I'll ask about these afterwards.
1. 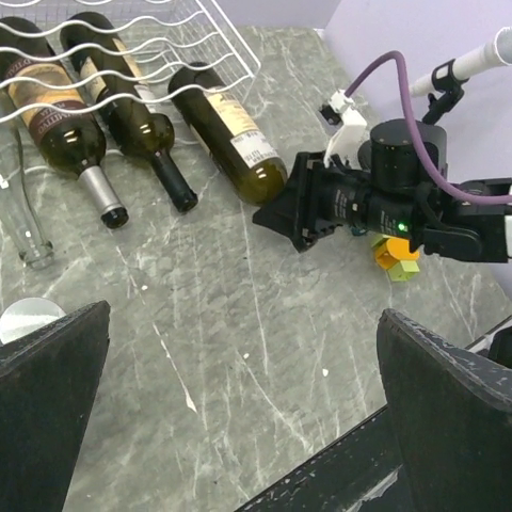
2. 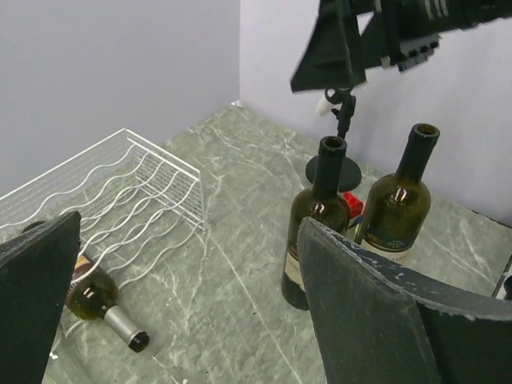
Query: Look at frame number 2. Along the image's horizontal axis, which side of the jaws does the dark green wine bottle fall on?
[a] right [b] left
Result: a
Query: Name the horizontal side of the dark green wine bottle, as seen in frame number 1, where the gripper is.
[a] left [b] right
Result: b
